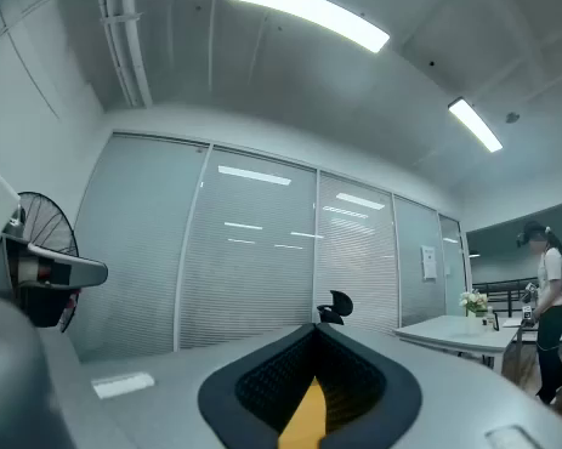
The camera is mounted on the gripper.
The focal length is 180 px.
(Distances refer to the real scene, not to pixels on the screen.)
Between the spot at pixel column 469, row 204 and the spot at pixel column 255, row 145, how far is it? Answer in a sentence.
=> The distance is about 12.1ft.
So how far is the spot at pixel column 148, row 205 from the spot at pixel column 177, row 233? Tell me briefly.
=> Straight line: 1.1ft.
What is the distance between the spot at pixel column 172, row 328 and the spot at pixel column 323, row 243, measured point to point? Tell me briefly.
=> Roughly 4.5ft in a straight line.
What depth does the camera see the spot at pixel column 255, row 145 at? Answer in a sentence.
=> Its depth is about 5.7ft.
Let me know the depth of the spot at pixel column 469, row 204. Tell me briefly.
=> About 7.5ft from the camera.
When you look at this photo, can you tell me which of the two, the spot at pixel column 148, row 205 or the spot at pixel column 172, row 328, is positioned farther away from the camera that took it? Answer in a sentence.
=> The spot at pixel column 148, row 205 is further.
